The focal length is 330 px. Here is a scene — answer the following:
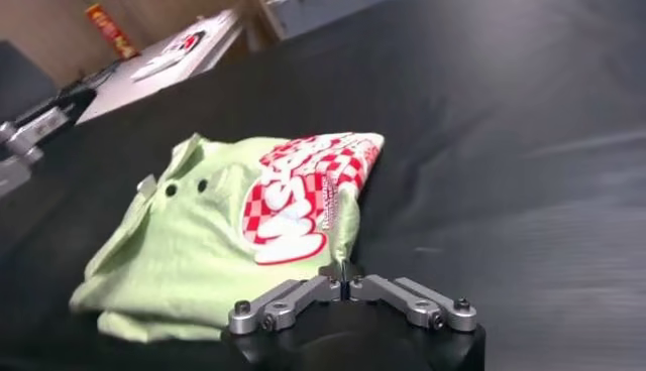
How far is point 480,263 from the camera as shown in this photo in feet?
0.665

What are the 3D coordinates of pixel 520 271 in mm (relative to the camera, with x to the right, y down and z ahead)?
(113, 46, 190)

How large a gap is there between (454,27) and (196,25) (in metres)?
1.001

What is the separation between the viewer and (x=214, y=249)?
0.873 feet

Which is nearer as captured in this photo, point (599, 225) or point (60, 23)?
point (599, 225)

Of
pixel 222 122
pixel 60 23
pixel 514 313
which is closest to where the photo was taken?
pixel 514 313

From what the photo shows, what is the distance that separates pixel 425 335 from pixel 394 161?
0.177 metres

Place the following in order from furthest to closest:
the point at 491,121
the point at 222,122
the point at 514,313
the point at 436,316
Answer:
the point at 222,122
the point at 491,121
the point at 514,313
the point at 436,316

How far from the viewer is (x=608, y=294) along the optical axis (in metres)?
0.166

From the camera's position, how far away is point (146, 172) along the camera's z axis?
50.4 centimetres

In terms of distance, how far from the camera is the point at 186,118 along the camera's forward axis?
1.940 feet

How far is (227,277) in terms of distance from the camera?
244mm

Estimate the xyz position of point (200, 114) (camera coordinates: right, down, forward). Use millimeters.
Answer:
(-215, -133, 574)

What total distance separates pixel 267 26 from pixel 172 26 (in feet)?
2.062

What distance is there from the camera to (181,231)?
0.955 feet

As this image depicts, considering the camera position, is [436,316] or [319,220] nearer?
[436,316]

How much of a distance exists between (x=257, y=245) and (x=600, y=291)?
0.685 feet

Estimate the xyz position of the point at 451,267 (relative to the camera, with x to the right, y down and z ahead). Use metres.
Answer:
(0.080, 0.048, 0.209)

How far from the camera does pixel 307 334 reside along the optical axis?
0.145m

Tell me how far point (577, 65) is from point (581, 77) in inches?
0.75

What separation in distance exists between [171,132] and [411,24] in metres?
0.426

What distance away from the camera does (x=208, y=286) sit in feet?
0.820

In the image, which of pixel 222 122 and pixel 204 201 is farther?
pixel 222 122
